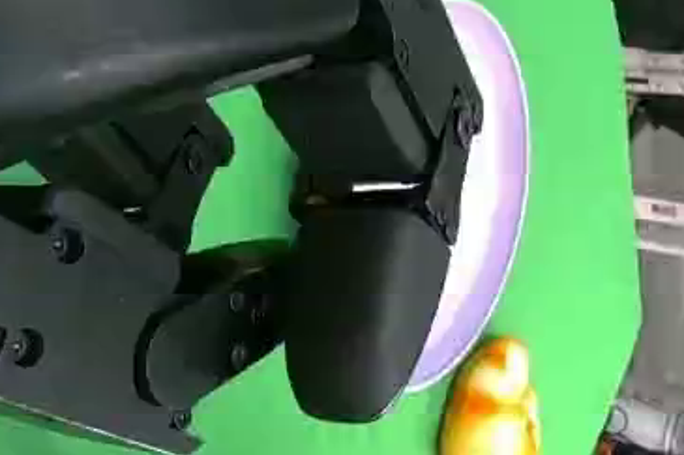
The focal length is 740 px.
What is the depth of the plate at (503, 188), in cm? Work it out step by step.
Actual size ≈ 19.0 cm
Edge pixels: (461, 357), (492, 16)
Apparent size = √((492 − 461)² + (357 − 16)²) = 342 px
Depth = focal length × actual size / apparent size = 740 × 19.0 / 342 = 41.1 cm
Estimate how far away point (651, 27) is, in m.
1.09
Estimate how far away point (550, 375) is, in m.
0.63
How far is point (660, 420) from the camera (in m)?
2.71
